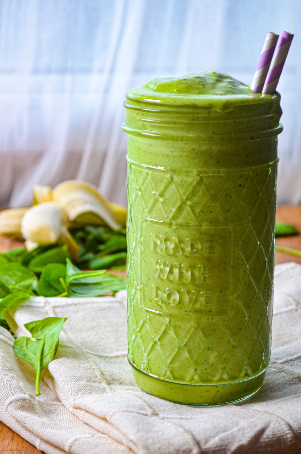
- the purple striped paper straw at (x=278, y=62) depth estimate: 0.385 m
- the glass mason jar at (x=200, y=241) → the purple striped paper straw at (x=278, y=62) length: 0.092 m
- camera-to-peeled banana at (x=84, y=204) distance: 0.678 m
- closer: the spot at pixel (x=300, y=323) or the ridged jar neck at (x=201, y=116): The ridged jar neck at (x=201, y=116)
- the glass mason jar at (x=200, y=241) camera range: 0.395 m
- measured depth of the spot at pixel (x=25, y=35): 0.771 m
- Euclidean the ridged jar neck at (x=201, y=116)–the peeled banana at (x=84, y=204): 0.314 m
